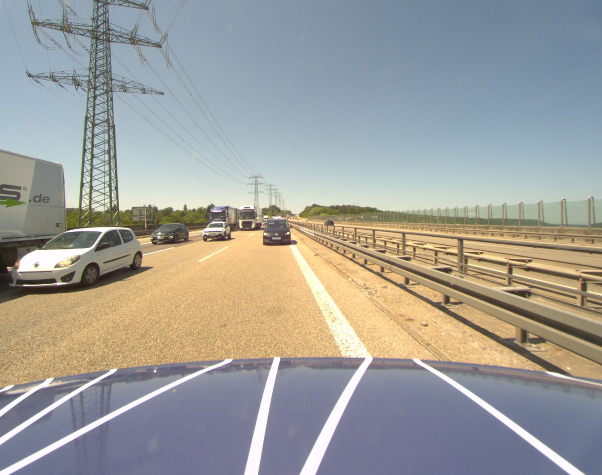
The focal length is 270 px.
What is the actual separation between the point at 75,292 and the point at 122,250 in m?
1.79

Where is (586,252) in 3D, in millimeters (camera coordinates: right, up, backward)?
(16510, -786, -17631)

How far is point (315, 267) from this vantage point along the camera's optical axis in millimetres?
9435

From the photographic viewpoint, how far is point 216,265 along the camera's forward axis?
10.1 m

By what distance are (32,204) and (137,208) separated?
90.4 ft

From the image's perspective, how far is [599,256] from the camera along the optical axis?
598 inches

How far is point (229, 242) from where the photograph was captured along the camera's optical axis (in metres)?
20.2

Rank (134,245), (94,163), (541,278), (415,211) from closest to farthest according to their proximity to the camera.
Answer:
(541,278)
(134,245)
(415,211)
(94,163)

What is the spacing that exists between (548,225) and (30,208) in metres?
35.9

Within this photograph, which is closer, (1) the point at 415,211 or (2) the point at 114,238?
(2) the point at 114,238

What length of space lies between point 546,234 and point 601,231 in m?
3.24

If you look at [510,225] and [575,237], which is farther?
[510,225]

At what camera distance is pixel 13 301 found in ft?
18.7

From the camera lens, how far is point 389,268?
577 centimetres

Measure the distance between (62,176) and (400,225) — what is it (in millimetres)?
52267

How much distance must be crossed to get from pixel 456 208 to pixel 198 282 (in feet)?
131

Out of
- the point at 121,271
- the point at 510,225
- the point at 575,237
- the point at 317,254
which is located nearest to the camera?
the point at 121,271

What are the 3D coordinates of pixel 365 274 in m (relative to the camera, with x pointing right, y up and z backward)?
(1.73, -1.00, -7.80)

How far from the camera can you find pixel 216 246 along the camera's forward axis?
17.8 metres

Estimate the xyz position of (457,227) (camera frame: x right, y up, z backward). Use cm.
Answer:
(2078, 146, -3880)

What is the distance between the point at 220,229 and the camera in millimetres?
21465

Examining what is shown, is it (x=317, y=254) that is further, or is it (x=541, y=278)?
(x=317, y=254)

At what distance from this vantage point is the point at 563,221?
25.2m
